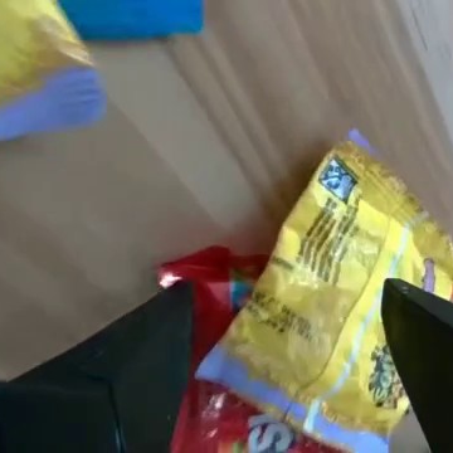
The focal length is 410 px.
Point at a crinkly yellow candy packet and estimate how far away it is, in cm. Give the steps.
Location: (355, 296)
Edge pixels: (287, 420), (407, 187)
Span in pixels = sqrt((407 - 287)**2 + (420 - 187)**2) = 262 px
Real span ~ 7.6 cm
Depth = focal length * real span / span in pixels = 410 * 7.6 / 262 = 11.9 cm
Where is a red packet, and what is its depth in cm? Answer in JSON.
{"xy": [212, 415], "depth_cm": 11.6}
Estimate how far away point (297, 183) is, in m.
0.120
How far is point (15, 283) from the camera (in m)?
0.105
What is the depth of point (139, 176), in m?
0.105
